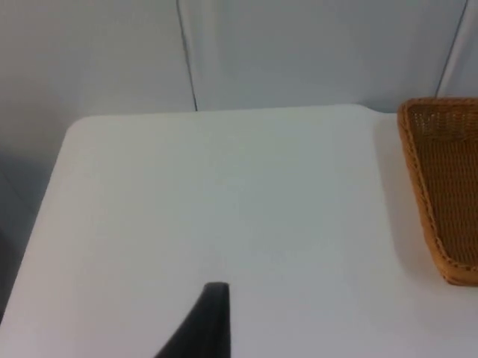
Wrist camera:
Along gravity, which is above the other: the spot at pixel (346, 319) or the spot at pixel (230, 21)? The spot at pixel (230, 21)
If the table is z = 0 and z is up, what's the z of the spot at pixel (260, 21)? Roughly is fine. 6 inches
